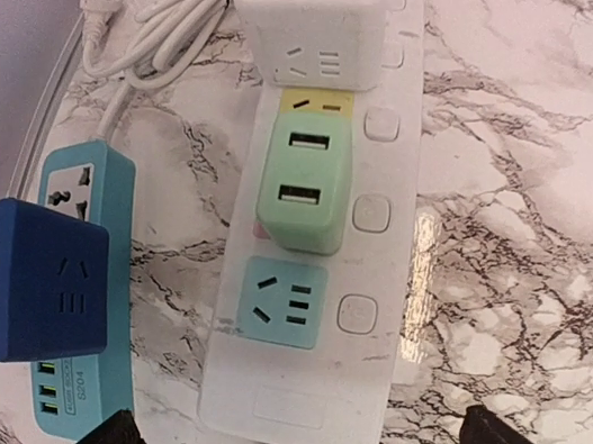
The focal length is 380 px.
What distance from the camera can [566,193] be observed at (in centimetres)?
17.6

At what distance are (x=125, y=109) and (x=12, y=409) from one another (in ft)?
0.71

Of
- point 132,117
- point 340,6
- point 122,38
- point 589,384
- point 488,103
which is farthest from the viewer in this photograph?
point 122,38

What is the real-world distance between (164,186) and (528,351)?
21.4 centimetres

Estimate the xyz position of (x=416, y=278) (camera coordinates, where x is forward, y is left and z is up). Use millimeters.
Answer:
(177, -58, -27)

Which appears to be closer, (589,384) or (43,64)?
(589,384)

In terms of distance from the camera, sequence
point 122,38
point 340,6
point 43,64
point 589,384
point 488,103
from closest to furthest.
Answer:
point 340,6 → point 589,384 → point 488,103 → point 122,38 → point 43,64

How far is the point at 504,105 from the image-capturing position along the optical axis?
19.3cm

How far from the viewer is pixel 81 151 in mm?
184

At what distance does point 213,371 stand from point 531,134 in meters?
0.21

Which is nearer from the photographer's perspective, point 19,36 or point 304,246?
point 304,246

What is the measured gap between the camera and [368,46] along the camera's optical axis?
0.14 metres

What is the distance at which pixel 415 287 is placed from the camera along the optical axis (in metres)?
0.18

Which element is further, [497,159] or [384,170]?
[497,159]

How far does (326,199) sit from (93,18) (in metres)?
0.24

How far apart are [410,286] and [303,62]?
0.11 metres

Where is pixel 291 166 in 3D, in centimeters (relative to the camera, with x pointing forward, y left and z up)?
(11.7, 0.1, 1.7)

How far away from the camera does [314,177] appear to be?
11.5 centimetres

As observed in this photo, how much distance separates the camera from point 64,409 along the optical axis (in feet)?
0.49

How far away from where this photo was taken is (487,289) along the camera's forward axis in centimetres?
17.1

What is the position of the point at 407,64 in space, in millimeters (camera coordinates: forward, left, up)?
(173, -55, 79)

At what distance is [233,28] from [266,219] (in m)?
0.17

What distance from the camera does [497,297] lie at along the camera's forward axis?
0.17 m
